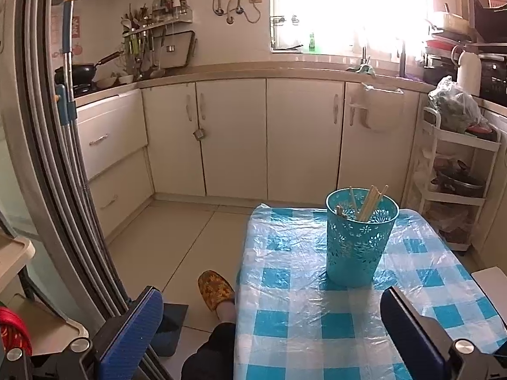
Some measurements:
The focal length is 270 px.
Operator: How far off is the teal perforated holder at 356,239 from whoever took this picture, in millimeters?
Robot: 432 millimeters
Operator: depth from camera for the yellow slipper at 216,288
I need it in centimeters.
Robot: 93.3 centimeters
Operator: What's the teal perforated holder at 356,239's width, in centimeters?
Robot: 11.3 centimeters
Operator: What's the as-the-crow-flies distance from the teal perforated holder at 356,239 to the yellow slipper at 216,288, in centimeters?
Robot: 64.3 centimeters
